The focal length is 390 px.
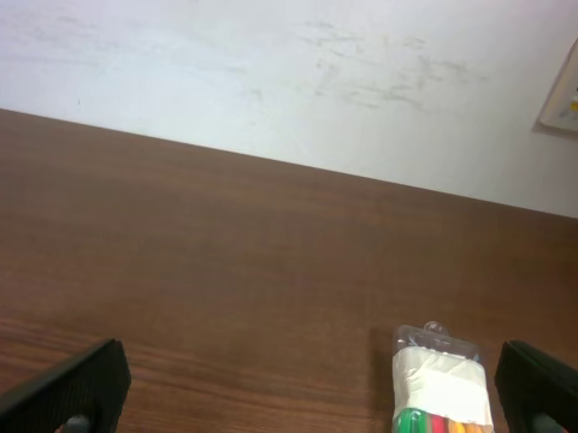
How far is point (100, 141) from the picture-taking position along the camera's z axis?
58.5 centimetres

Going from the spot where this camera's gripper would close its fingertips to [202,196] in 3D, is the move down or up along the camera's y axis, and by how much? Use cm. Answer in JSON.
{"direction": "up", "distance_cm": 5.9}

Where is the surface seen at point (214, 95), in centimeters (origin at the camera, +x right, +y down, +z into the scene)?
(-11.0, -18.1, 58.8)

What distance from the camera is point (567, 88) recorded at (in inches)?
21.20

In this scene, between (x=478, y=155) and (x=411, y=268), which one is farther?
(x=478, y=155)

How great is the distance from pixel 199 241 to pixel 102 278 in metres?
0.100

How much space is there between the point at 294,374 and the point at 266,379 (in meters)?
0.022

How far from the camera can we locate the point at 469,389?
10.31 inches

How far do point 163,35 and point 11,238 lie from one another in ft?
1.104

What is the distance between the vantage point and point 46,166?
0.498m

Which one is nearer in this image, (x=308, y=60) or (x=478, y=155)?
(x=308, y=60)

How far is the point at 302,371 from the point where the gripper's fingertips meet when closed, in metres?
0.220

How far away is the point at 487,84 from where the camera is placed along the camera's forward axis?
0.550 metres

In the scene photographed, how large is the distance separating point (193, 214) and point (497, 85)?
1.521 feet

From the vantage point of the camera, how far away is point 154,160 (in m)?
0.561

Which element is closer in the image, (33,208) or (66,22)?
(33,208)

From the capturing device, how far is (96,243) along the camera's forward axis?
15.25 inches

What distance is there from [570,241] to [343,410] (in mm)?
496

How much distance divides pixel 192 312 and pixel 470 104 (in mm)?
489

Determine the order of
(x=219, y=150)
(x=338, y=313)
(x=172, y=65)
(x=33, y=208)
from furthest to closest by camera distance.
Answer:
(x=219, y=150)
(x=172, y=65)
(x=33, y=208)
(x=338, y=313)

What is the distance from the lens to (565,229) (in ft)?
1.958

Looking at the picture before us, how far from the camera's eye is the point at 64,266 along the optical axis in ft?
1.163

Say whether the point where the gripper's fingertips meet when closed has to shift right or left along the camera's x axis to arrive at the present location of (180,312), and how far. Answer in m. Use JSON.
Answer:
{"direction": "left", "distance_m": 0.095}

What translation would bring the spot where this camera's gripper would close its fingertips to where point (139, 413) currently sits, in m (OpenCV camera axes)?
(-0.100, 0.090, 0.157)

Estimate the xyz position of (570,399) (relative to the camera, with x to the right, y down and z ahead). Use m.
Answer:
(0.050, 0.033, 0.066)

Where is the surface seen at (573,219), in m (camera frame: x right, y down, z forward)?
(0.487, 0.005, 0.636)

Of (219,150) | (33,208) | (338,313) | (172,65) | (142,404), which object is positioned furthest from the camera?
(219,150)
